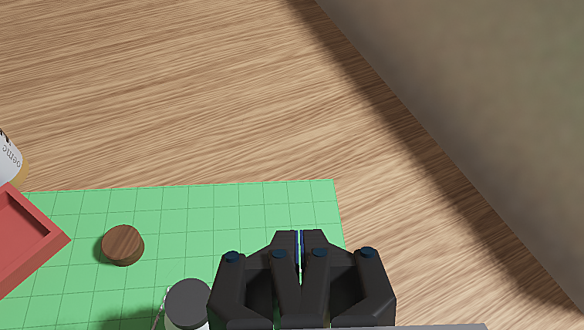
**Question:** How far does the bottle @ (187,307) lie from the point of view of this shot?
**Answer:** Around 25 cm

**Question:** Tell me how far into the scene the tray @ (4,244) sits, measured from the camera.
**Answer:** Around 38 cm

**Question:** I want to know how far the cylinder @ (123,245) is from the camera.
**Answer:** Around 37 cm

**Question:** Estimate how far from the lens the spot at (237,92) is.
**Answer:** Around 52 cm

**Question:** Given the spot at (147,156) and the spot at (129,306), return the one closer to the camera.
**Answer:** The spot at (129,306)

**Question:** The spot at (516,171) farther than the spot at (191,315) by?
**Answer:** Around 19 cm

